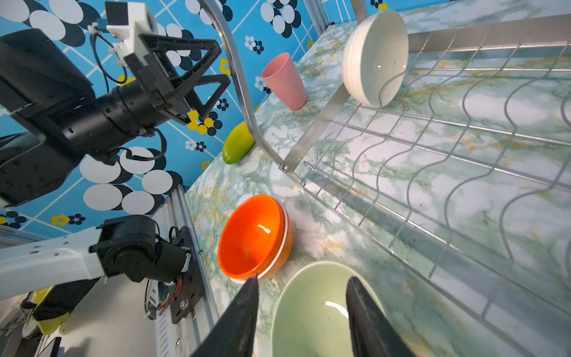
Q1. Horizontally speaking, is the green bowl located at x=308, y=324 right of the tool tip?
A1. Yes.

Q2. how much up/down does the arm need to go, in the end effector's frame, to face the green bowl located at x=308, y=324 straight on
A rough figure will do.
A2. Jog 6 inches down.

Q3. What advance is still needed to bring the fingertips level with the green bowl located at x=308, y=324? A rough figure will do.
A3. About 3 inches.

